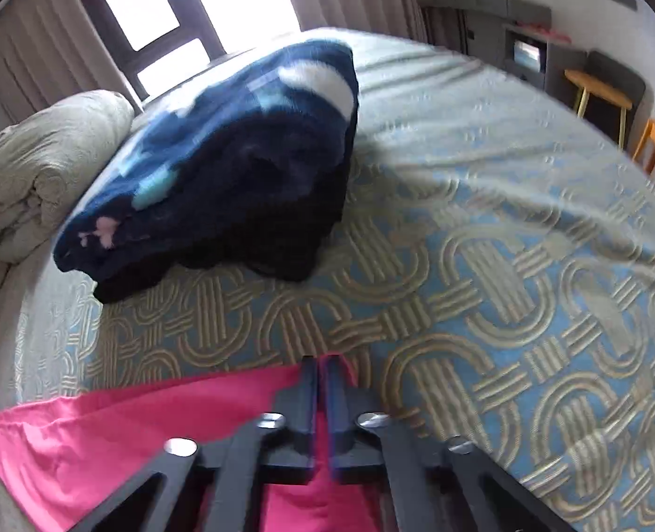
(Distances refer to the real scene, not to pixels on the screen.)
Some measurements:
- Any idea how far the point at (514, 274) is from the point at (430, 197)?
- 8.6 cm.
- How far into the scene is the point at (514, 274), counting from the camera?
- 15.1 cm.
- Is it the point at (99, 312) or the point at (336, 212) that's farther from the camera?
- The point at (99, 312).
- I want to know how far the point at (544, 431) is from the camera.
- 9.5 cm.
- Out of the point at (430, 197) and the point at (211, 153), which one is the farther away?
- The point at (430, 197).
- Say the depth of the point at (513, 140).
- 22.3 cm.
